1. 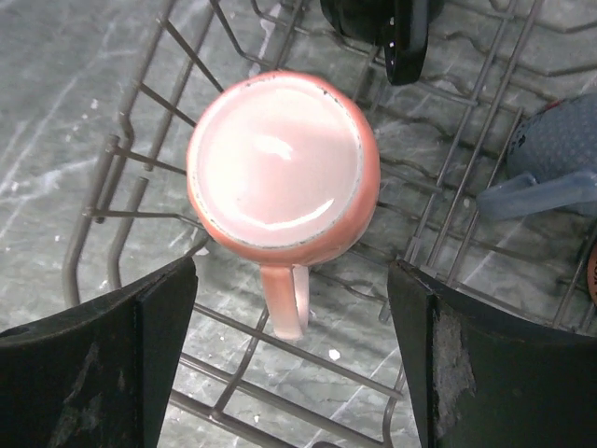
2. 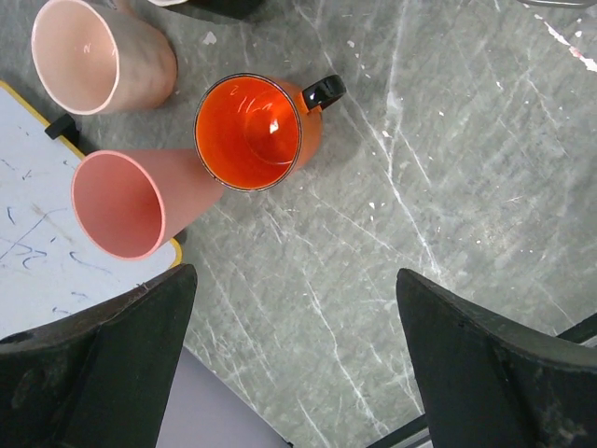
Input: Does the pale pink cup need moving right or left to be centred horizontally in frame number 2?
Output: Right
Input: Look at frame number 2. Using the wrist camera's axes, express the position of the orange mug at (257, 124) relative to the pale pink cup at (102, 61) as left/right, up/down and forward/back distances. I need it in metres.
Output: 0.152 m right, then 0.063 m down, then 0.003 m back
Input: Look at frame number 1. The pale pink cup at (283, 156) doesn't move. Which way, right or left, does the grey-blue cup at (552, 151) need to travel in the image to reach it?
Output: Left
